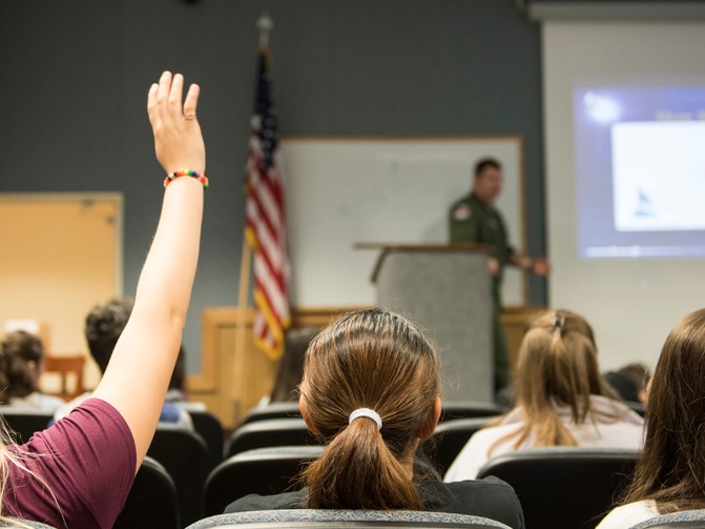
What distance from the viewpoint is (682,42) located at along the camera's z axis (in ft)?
21.1

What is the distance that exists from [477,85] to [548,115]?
55cm

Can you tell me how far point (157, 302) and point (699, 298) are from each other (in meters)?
5.88

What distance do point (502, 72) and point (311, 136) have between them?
1.46 meters

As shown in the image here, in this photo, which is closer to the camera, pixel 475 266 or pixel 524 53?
pixel 475 266

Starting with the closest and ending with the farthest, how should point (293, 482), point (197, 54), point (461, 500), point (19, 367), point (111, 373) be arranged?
point (111, 373)
point (461, 500)
point (293, 482)
point (19, 367)
point (197, 54)

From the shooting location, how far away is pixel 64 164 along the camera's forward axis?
615 cm

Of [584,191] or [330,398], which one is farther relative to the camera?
[584,191]

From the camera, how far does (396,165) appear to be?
249 inches

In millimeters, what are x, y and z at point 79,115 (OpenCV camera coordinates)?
(-1948, -1063, 6168)

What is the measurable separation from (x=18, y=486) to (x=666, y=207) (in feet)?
19.2

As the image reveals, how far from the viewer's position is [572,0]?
6.40m

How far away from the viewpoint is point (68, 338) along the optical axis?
6510mm

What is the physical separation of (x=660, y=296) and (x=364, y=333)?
5.52 meters

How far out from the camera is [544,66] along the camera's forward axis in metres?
6.39

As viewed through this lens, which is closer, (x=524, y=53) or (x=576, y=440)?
(x=576, y=440)

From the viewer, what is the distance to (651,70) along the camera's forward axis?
21.0 ft

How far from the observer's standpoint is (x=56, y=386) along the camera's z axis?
22.0 ft

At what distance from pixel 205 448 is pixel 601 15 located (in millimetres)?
5231

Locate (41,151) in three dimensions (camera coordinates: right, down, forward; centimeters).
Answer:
(-221, -80, 614)

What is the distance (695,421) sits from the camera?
4.50ft

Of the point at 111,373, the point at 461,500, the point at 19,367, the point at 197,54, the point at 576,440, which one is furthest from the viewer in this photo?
the point at 197,54

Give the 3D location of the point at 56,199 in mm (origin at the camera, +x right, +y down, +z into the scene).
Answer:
(-2091, -459, 6114)
